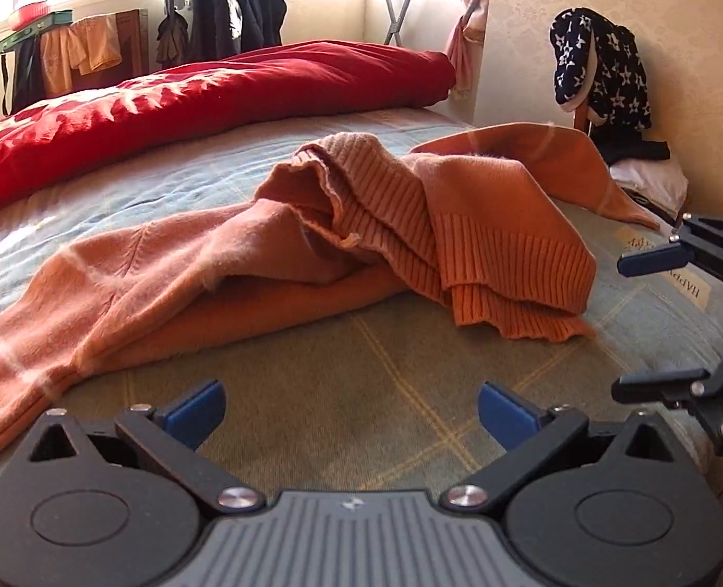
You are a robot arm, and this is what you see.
1. Point to the blue-green checked bed cover. Answer in JSON.
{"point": [347, 399]}
2. Point to the red duvet, then give the depth in mm. Answer in JSON.
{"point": [175, 107], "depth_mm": 543}
3. orange knit sweater visible? Answer in JSON.
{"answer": true}
4. Of the two, the spot at (471, 56) and the spot at (91, 222), which is closest to the camera? Answer in JSON.
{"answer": "spot at (91, 222)"}
5. Give a pixel on the star-patterned dark garment, and its distance along the optical axis in mm. Answer in JSON.
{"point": [602, 71], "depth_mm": 915}
